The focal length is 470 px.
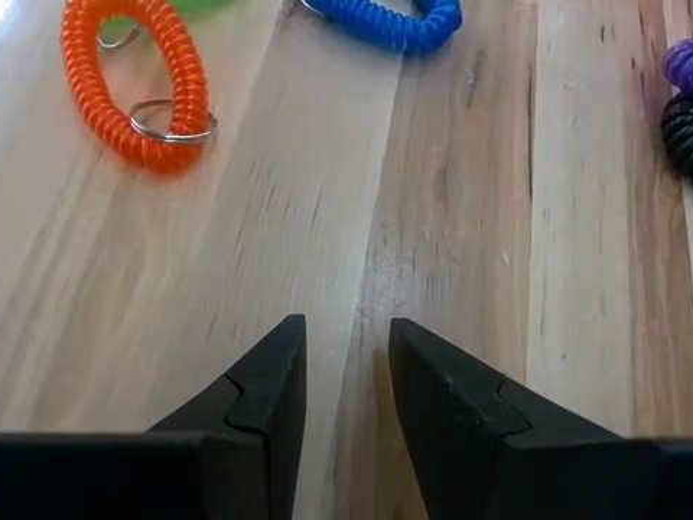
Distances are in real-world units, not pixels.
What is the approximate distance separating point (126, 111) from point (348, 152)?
70 mm

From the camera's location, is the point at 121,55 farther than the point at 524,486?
Yes

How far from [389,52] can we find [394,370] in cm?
10.8

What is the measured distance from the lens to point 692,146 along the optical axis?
0.143 meters

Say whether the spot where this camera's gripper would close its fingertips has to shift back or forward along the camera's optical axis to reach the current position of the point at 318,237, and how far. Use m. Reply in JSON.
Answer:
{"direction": "forward", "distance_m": 0.020}

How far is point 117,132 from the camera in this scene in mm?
126

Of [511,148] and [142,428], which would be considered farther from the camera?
[511,148]

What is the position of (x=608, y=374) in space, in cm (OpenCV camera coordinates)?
(6.6, 2.9, 12.3)

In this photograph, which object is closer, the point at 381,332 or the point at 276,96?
the point at 381,332

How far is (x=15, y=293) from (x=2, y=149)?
0.047 meters

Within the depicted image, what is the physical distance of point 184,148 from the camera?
130 millimetres

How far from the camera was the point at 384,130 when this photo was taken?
0.145 metres

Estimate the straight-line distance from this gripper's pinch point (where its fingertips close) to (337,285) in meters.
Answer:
0.020

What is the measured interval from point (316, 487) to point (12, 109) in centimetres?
14.1

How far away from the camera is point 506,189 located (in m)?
0.141

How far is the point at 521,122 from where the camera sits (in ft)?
0.498

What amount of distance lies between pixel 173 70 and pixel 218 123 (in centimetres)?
2.0

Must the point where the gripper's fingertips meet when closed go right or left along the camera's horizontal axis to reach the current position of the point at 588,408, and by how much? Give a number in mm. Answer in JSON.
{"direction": "right", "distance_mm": 59}

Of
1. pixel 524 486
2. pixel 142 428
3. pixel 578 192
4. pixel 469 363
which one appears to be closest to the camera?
pixel 524 486

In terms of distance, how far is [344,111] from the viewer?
14.7cm

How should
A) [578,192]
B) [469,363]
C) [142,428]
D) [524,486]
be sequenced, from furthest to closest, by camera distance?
[578,192]
[142,428]
[469,363]
[524,486]

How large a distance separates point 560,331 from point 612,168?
57 millimetres

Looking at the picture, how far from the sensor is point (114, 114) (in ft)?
0.417

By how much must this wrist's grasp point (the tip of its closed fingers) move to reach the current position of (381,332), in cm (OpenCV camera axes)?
(0.8, -0.1, 1.1)

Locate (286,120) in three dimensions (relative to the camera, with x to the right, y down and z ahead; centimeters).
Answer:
(-1.9, -4.3, 14.3)

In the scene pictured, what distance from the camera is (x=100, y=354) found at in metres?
0.111

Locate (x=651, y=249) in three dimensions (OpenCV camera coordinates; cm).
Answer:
(8.6, -0.3, 13.9)
